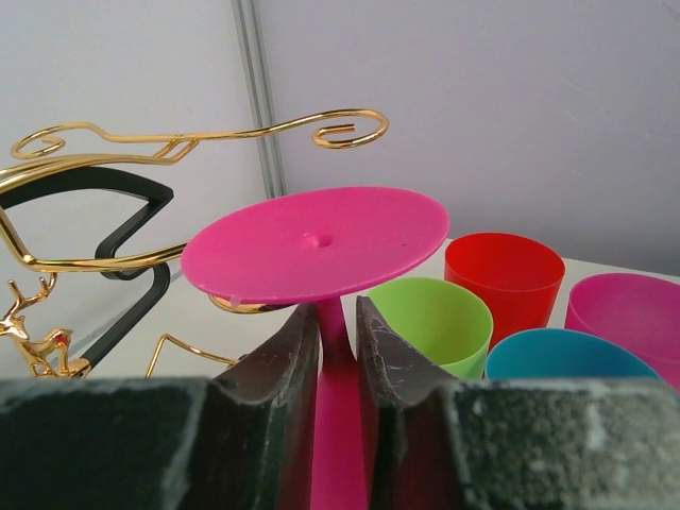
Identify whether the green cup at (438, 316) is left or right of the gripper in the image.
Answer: right
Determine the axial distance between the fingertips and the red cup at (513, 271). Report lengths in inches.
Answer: 4.7
